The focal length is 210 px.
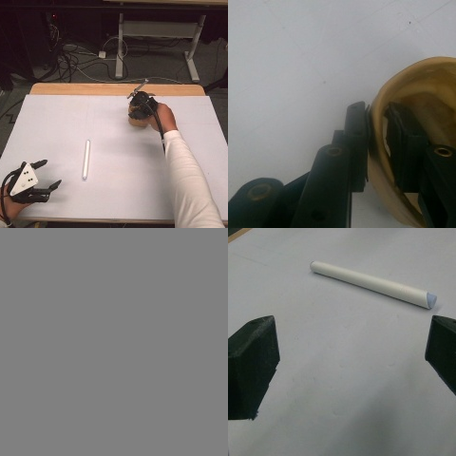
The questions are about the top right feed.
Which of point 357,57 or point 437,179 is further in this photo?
point 357,57

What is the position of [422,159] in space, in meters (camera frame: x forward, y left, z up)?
(0.077, -0.031, -0.017)

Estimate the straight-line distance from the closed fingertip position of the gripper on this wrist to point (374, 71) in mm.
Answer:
72

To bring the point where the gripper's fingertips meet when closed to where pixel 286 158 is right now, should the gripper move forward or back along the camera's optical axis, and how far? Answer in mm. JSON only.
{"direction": "forward", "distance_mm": 40}

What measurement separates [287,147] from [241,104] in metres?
0.048

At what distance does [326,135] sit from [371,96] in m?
0.047

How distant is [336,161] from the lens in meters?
0.070

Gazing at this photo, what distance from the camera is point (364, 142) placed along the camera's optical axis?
81 millimetres

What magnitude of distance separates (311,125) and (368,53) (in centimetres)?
7.6

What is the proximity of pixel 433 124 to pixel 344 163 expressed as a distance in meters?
0.098

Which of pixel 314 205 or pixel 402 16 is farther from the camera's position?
pixel 402 16

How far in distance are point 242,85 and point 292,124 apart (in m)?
0.049

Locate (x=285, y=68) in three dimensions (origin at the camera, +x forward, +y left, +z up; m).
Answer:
(0.167, 0.044, 0.036)

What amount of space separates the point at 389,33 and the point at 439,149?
0.435 feet

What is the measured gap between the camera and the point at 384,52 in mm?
172

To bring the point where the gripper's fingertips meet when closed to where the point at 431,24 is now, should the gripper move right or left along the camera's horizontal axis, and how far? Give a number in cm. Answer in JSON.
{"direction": "right", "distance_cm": 6.2}

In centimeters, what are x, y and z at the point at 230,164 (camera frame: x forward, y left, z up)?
(15.0, 7.7, -3.5)

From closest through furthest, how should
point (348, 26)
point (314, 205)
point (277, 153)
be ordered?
point (314, 205), point (277, 153), point (348, 26)

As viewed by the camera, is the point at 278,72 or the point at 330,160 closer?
the point at 330,160

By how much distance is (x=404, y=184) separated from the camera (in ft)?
0.264

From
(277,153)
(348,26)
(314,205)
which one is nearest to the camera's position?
(314,205)

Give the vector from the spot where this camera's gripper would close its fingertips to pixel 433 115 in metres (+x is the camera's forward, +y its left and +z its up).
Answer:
(0.030, -0.046, 0.008)

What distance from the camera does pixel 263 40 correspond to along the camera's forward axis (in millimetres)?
173

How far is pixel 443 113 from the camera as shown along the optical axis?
13.8cm

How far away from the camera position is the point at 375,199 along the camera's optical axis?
0.144 metres

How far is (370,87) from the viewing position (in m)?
0.164

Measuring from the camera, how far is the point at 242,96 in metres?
0.161
